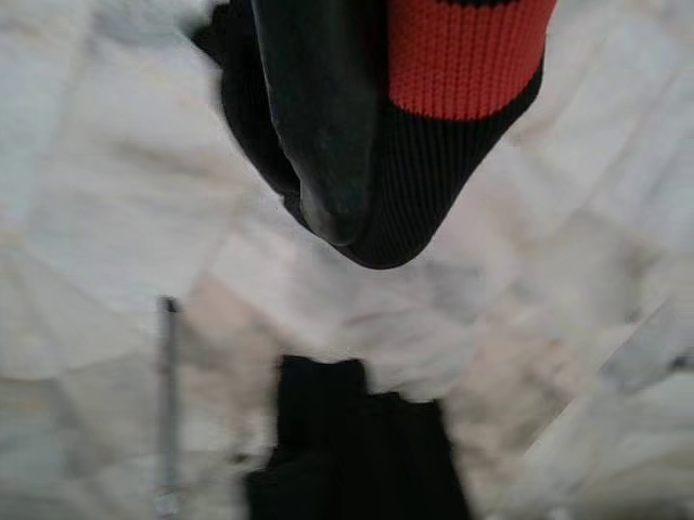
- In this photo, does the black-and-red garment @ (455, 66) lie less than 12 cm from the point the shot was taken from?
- yes
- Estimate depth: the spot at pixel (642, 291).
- ~89.4 cm
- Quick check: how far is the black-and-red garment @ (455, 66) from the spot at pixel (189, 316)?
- ~91.4 cm
